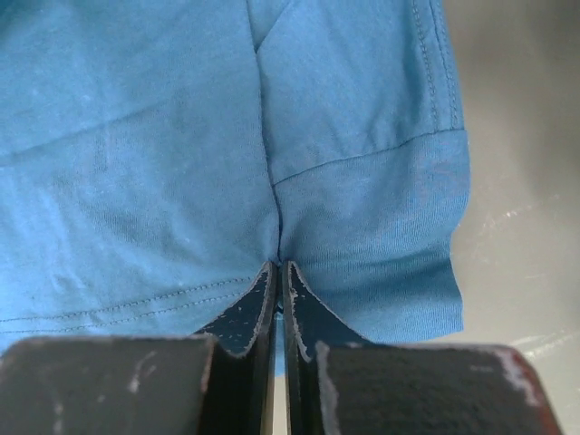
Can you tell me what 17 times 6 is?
It's 102

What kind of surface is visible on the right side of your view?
It is a smooth, pale grey-beige surface with faint lighter marks.

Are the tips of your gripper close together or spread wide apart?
Close together

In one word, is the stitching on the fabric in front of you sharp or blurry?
Sharp

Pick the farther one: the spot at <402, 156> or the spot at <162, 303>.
The spot at <162, 303>

